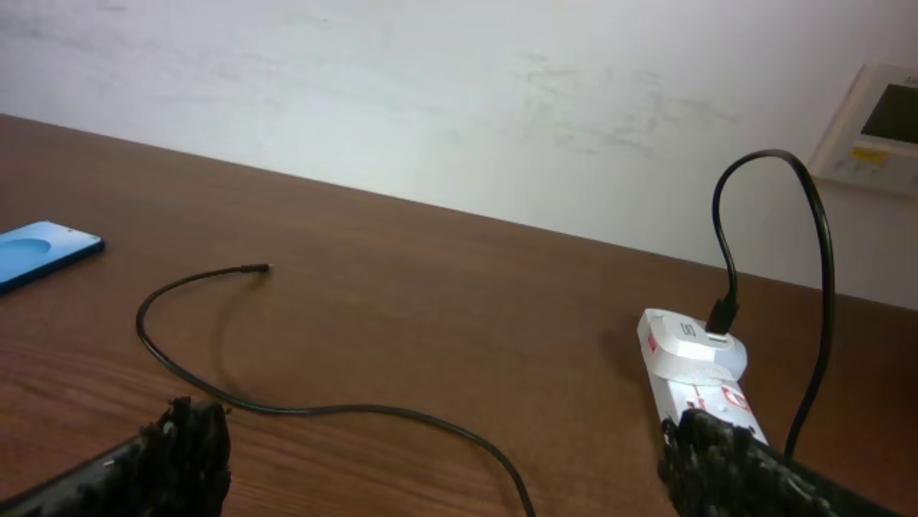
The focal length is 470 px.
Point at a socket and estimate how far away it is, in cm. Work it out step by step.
Location: (694, 365)
Edge pixels: (651, 389), (744, 367)
Size in the image = √((744 − 651)² + (389 − 367)²) = 96 px
Real size ≈ 6.8 cm
Depth = focal length × real size / size in the image = 470 × 6.8 / 96 = 33.3 cm
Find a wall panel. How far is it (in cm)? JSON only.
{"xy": [877, 122], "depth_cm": 50.3}
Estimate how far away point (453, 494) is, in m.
0.270
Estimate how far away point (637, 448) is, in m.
0.322
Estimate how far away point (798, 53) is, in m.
0.495
